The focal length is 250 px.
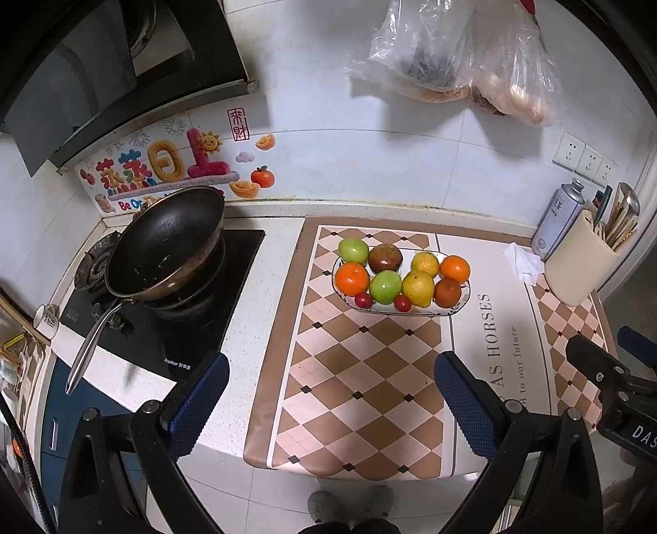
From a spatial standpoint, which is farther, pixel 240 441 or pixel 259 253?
pixel 259 253

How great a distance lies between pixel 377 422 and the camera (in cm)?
34.0

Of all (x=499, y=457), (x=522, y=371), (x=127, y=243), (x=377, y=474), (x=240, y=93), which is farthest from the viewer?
(x=127, y=243)

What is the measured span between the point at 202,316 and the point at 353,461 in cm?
39.0

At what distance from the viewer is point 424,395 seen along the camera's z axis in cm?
35.9

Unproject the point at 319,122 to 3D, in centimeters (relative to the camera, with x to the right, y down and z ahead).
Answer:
(-2.1, -31.8, 44.1)

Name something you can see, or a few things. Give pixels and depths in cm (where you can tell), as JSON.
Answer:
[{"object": "oval white plate", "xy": [463, 302], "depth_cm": 42.9}, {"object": "black wok", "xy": [164, 242], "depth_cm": 51.5}, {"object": "dark red apple", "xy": [385, 257], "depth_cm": 45.9}, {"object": "cream utensil holder", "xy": [581, 263]}]

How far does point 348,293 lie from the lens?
0.445 meters

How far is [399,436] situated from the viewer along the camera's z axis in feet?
1.058

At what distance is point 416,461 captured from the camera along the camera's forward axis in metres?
0.293

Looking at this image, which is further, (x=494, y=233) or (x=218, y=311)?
(x=494, y=233)

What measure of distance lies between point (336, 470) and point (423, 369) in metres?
0.219

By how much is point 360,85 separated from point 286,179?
0.285 m

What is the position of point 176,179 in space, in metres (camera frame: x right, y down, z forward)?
(-0.433, -0.280, 0.577)

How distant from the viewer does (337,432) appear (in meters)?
0.334

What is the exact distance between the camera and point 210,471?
84.2 cm

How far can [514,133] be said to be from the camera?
1.187 feet

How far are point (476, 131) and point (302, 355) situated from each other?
559mm
